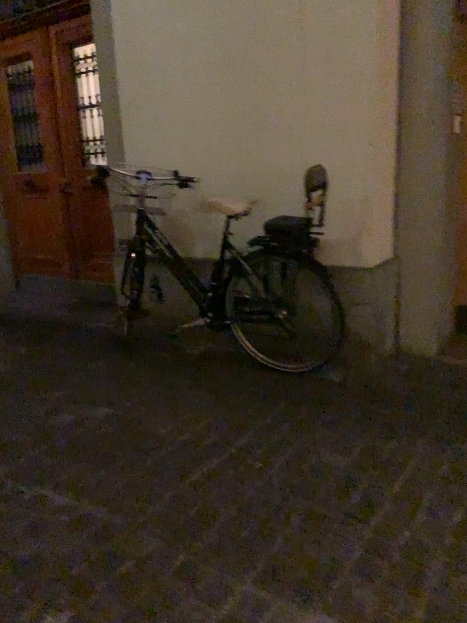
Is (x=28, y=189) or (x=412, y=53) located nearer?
(x=412, y=53)

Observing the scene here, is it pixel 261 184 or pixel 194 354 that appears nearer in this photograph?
pixel 261 184

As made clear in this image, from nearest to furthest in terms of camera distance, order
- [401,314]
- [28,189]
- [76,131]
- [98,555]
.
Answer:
[98,555]
[401,314]
[76,131]
[28,189]

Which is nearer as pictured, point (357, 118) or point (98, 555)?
point (98, 555)

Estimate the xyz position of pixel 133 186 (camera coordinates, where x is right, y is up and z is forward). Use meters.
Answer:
(-0.65, 0.81, 3.44)

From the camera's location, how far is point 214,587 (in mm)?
1506

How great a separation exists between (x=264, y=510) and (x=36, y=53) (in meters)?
3.86

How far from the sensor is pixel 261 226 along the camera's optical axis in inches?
110

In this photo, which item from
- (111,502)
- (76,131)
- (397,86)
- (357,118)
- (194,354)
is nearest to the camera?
(111,502)

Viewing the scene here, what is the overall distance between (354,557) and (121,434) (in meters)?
1.14

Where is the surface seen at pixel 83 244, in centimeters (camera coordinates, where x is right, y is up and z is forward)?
(-121, 55, 430)

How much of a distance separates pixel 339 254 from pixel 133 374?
130 centimetres

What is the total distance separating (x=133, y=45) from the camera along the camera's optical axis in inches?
125

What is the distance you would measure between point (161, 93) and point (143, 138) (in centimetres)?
30

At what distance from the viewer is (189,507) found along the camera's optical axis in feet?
6.06

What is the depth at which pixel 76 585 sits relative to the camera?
5.00 feet

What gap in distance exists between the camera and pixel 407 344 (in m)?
3.01

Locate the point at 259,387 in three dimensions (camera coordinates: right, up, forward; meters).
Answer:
(0.13, -0.39, 2.76)

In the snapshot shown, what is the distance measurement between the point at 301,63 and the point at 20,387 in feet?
7.27

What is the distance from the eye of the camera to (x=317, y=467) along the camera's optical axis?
2.04 metres

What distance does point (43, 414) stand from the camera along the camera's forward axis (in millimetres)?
2531

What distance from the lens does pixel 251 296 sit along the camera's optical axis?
310 centimetres

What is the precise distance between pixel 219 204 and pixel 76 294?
2214 mm
